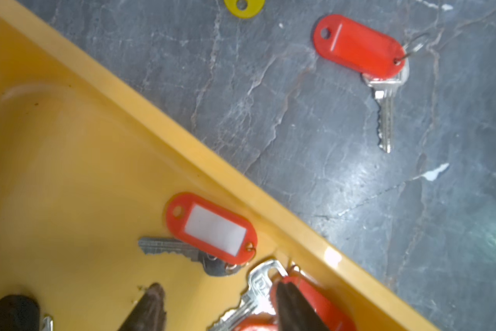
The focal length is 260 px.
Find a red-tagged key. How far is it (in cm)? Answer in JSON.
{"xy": [353, 45], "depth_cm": 13.5}
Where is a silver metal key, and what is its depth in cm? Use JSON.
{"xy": [255, 303], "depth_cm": 13.4}
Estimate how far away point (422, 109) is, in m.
0.143
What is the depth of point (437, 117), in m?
0.143
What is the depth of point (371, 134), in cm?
14.1
